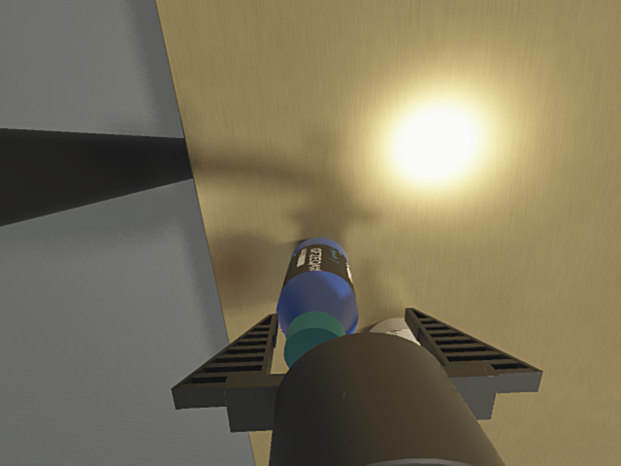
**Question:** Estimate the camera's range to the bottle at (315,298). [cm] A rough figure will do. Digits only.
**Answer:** 14

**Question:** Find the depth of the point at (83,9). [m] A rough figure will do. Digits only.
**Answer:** 0.91

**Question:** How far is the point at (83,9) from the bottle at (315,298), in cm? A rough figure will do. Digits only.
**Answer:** 133

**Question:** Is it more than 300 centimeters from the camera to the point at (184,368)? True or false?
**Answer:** false

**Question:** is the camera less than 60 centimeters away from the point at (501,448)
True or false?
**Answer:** true

